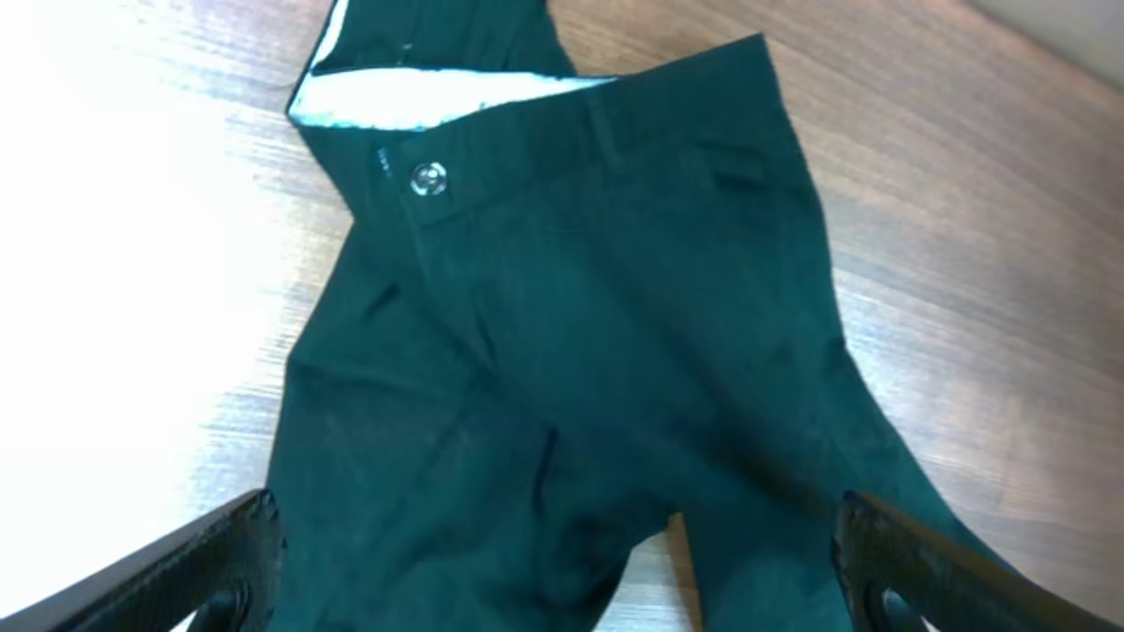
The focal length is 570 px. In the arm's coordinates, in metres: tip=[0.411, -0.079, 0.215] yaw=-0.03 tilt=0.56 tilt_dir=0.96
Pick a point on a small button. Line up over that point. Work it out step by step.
Small button: pixel (427, 181)
Where the gripper would land: (424, 381)
Error right in the image ≈ -0.002 m
Error up in the image ≈ 0.103 m
Image right, in the arm's axes = (cos(yaw), sin(yaw)) = (cos(-0.03), sin(-0.03)) = (1.000, -0.030)
Image up, in the arm's axes = (-sin(yaw), cos(yaw)) = (0.030, 1.000)
Move = error right × image right + error up × image up = -0.002 × (1.000, -0.030) + 0.103 × (0.030, 1.000) = (0.001, 0.103) m
New position = tip + move = (0.411, -0.079) + (0.001, 0.103) = (0.412, 0.024) m
Distance to move = √(0.001² + 0.103²) = 0.103 m
Lined up before moving (within 0.02 m)? 0.103 ≥ 0.02, so no
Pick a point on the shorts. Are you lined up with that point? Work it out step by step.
Shorts: pixel (571, 376)
Where the gripper would land: (424, 381)
Error right in the image ≈ 0.080 m
Error up in the image ≈ 0.002 m
Image right, in the arm's axes = (cos(yaw), sin(yaw)) = (cos(-0.03), sin(-0.03)) = (1.000, -0.030)
Image up, in the arm's axes = (-sin(yaw), cos(yaw)) = (0.030, 1.000)
Move = error right × image right + error up × image up = 0.080 × (1.000, -0.030) + 0.002 × (0.030, 1.000) = (0.080, 0.000) m
New position = tip + move = (0.411, -0.079) + (0.080, 0.000) = (0.491, -0.079) m
Distance to move = √(0.080² + 0.000²) = 0.080 m
Lined up (within 0.02 m)? 0.080 ≥ 0.02, so no
